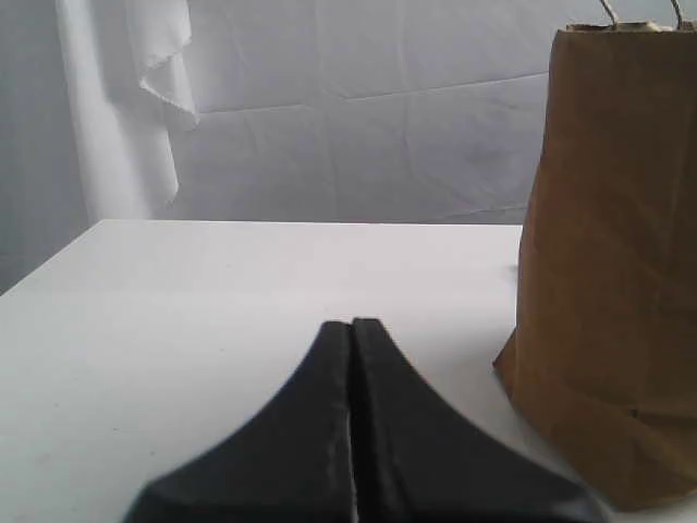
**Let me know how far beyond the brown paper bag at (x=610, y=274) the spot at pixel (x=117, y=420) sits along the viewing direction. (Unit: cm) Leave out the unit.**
11.4

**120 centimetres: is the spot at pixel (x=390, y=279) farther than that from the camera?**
Nope.

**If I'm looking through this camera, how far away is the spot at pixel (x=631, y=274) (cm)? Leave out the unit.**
26.9

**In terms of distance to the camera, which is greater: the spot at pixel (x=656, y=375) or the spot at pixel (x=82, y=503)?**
spot at pixel (x=82, y=503)

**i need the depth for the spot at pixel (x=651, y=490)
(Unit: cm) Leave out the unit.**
30.6

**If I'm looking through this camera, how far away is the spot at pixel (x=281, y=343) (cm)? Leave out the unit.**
46.0

